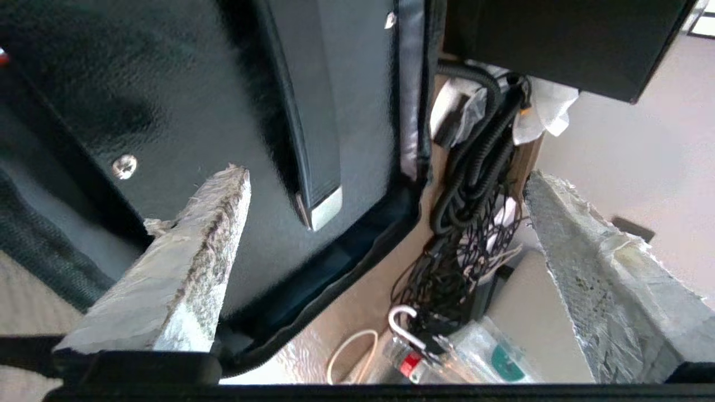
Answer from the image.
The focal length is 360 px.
| point 283,106 vs point 324,273 farther | point 324,273 |
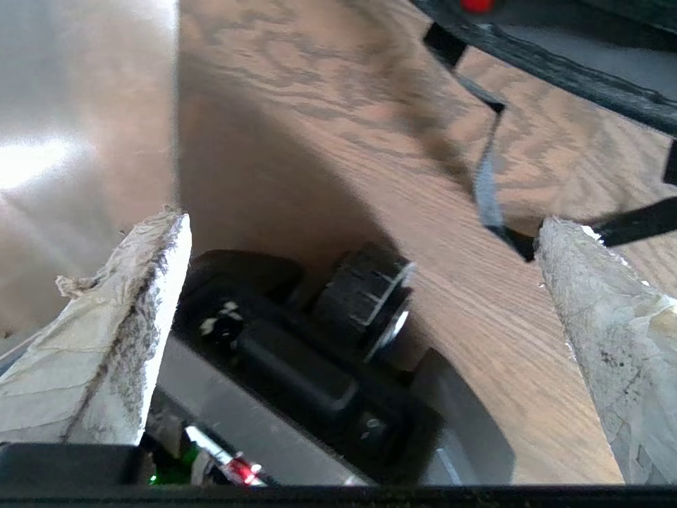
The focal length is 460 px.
| point 663,153 vs point 379,326 farther | point 379,326 |
